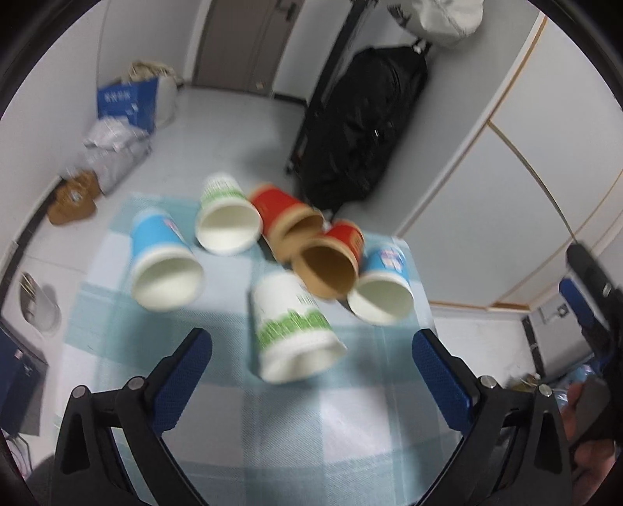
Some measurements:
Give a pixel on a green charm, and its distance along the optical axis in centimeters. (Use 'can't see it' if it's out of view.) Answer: can't see it
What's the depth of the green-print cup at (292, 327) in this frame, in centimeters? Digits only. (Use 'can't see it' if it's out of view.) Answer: 16.7
